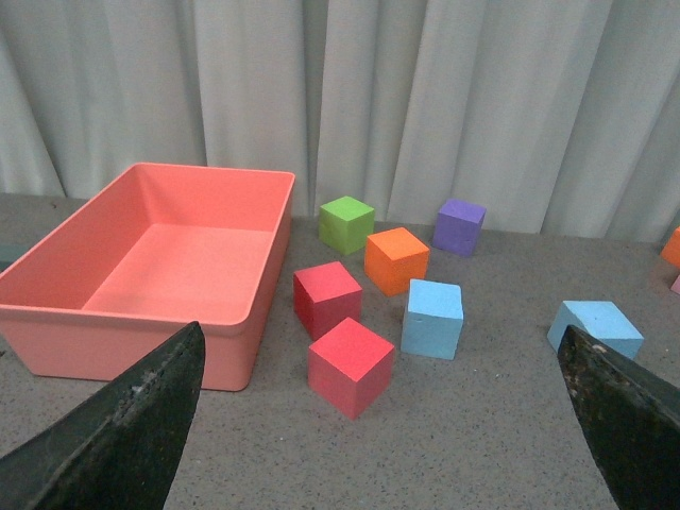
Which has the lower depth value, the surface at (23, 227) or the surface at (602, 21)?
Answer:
surface at (602, 21)
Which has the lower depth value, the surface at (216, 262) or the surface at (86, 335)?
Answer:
surface at (86, 335)
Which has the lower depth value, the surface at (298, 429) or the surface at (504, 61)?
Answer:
surface at (298, 429)
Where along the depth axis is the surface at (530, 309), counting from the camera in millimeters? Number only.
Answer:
556
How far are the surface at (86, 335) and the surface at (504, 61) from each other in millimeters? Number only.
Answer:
610
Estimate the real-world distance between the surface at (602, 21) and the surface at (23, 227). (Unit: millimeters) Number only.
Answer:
888
